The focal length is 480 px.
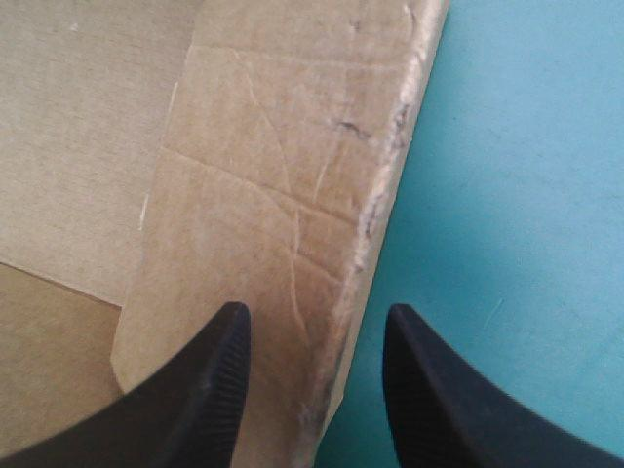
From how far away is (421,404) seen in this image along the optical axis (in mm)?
87

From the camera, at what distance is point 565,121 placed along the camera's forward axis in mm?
200

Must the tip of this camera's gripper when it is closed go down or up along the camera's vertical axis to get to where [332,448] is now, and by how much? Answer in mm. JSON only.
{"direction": "down", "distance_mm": 81}

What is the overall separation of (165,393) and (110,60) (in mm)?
216

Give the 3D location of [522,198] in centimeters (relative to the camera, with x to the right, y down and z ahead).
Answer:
(8.9, -0.6, 20.5)

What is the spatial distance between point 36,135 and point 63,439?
241 mm

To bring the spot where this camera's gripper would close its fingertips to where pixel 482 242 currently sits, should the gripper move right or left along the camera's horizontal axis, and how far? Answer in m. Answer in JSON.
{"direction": "right", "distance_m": 0.073}

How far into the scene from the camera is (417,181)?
217 millimetres

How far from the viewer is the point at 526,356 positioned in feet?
0.679

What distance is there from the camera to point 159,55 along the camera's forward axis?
9.49 inches

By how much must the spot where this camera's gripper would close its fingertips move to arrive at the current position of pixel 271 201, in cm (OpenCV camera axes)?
(-1.2, -3.5, 1.2)

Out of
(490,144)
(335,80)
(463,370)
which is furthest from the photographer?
(490,144)

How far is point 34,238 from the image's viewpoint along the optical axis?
267 mm

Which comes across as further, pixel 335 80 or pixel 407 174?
pixel 407 174

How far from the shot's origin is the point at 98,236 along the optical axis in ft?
0.841

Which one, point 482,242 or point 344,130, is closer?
point 344,130

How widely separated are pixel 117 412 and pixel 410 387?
5.4cm

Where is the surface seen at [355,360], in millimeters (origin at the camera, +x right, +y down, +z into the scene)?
(21, 70, 227)

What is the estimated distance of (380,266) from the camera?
8.76 inches

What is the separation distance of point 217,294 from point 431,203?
0.111 meters

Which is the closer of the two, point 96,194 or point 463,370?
point 463,370

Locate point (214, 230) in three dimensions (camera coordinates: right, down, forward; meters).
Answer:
(-0.030, 0.006, 0.151)

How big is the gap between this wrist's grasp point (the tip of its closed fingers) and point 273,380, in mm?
18

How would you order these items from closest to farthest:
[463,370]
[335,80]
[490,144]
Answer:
[463,370] < [335,80] < [490,144]

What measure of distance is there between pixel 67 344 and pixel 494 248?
7.51 inches

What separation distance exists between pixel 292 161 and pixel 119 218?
155mm

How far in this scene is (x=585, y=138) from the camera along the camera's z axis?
0.650 feet
